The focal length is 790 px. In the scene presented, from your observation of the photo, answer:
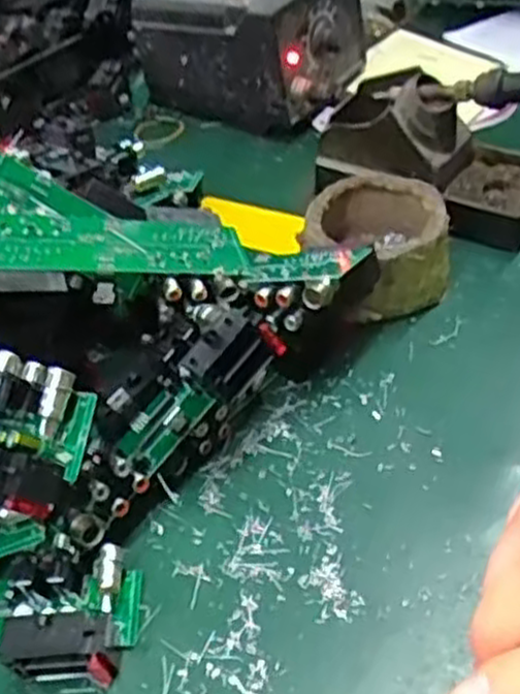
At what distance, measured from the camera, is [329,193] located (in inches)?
19.15

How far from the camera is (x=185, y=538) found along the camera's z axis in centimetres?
37.1

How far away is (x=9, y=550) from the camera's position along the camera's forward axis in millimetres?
346

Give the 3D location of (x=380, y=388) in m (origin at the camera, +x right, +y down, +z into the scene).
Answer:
(0.066, 0.023, 0.426)

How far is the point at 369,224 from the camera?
1.679 feet

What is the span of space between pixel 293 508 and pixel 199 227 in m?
0.159

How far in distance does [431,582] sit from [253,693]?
0.302 ft

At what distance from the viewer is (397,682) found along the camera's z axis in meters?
0.306

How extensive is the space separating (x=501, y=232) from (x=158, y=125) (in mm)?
313

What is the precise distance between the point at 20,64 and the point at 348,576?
1.728ft

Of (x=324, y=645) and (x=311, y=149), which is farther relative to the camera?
(x=311, y=149)

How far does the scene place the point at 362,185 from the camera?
0.492 metres

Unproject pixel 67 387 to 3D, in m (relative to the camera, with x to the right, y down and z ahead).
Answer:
(-0.076, 0.017, 0.319)

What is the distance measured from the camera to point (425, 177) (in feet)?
1.681

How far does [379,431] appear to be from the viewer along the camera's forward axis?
40.4 centimetres

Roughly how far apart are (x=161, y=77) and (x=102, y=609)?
46.3 cm

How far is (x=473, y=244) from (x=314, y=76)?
0.204 meters

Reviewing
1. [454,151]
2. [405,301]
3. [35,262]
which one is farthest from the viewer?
[454,151]

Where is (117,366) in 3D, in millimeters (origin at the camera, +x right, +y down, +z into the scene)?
(-84, 12, 472)

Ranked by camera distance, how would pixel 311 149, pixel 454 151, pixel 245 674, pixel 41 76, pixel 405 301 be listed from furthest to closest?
pixel 41 76, pixel 311 149, pixel 454 151, pixel 405 301, pixel 245 674

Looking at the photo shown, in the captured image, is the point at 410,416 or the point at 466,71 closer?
the point at 410,416

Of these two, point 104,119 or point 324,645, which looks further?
point 104,119

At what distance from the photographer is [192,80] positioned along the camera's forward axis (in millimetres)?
647
